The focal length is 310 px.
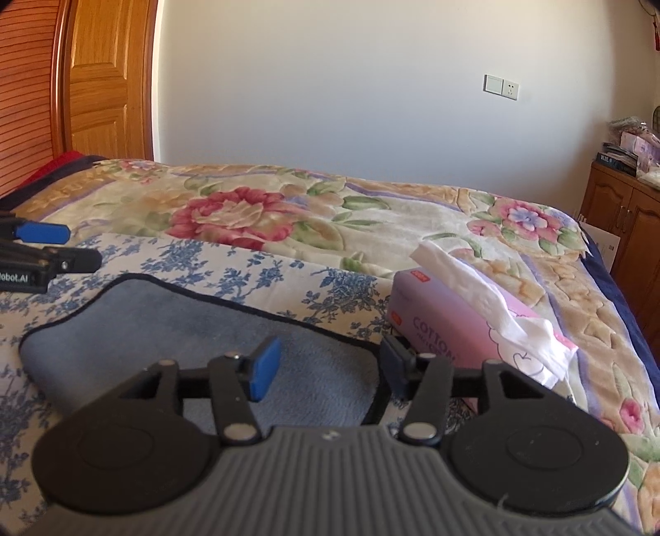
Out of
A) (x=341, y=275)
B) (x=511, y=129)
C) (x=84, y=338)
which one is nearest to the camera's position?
(x=84, y=338)

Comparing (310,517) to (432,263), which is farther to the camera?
(432,263)

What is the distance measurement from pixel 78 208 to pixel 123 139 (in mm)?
1240

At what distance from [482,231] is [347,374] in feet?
1.61

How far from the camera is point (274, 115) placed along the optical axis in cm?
144.5

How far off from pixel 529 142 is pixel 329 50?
42.46 inches

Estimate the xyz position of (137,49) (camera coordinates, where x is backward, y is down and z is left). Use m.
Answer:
(-1.179, -1.328, 1.171)

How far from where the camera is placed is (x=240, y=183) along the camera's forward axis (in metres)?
0.71

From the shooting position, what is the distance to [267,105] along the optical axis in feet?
4.67

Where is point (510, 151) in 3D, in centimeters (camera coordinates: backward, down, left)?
(-122.9, -58.2, -86.9)

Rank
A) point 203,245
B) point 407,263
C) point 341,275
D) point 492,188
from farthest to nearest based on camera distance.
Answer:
point 492,188 > point 407,263 > point 203,245 > point 341,275

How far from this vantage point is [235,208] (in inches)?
23.58

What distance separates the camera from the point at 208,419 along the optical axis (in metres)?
0.16

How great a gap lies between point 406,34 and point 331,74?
42.8 cm

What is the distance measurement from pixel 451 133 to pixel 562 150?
2.012ft

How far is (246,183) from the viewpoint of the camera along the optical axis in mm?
702

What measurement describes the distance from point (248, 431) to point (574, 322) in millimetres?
457

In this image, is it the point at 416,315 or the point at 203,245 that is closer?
the point at 416,315

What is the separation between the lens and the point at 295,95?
1.37 metres

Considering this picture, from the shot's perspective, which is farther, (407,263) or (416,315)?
(407,263)

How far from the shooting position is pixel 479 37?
0.99 meters

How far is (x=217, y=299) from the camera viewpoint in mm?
292

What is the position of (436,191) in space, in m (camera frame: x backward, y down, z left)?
(-0.701, -0.195, -0.255)
